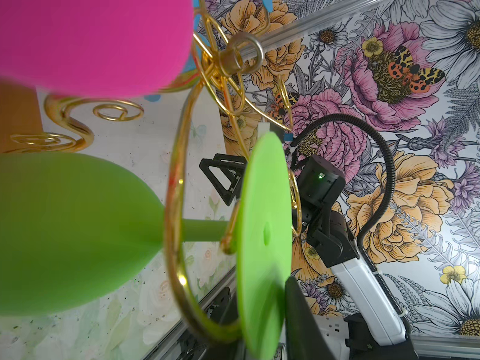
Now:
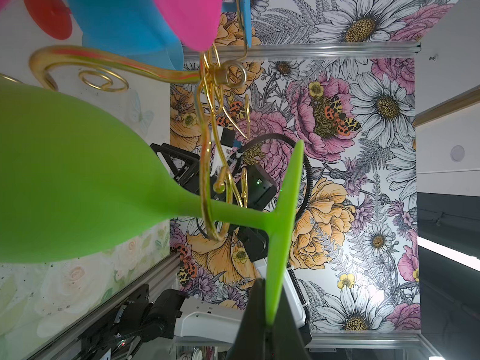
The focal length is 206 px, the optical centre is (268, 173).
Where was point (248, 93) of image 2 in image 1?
[291, 78]
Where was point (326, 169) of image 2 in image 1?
[402, 141]
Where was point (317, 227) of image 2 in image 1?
[401, 213]
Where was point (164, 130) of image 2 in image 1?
[219, 139]
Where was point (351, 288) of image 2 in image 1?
[462, 283]
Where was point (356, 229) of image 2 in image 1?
[458, 208]
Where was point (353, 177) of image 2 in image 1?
[443, 142]
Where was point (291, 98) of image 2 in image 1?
[342, 67]
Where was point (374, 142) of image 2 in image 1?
[471, 90]
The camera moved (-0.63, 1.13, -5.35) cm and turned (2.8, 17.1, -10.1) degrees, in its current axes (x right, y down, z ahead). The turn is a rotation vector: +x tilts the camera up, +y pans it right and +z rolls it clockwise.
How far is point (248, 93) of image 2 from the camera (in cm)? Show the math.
In image 1: (291, 78)
Lens distortion: small, but non-square pixels can throw off triangulation
Depth: about 82.2 cm
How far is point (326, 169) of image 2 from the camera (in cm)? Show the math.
In image 1: (402, 141)
Lens distortion: small
Without the rotation = (402, 141) rotated by (-2.8, -17.1, 10.1) degrees = (329, 171)
Parallax in x = 329 - 326 = 3 px, too small to triangulate
Depth: about 80.9 cm
